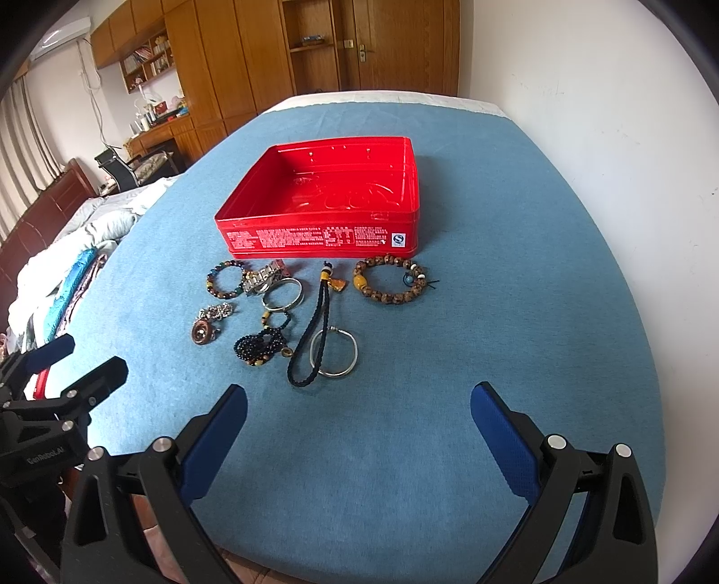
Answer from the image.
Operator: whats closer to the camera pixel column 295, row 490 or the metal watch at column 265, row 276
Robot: pixel column 295, row 490
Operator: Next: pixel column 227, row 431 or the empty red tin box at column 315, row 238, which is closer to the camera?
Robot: Pixel column 227, row 431 is nearer.
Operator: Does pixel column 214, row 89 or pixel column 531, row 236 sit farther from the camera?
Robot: Pixel column 214, row 89 is further away.
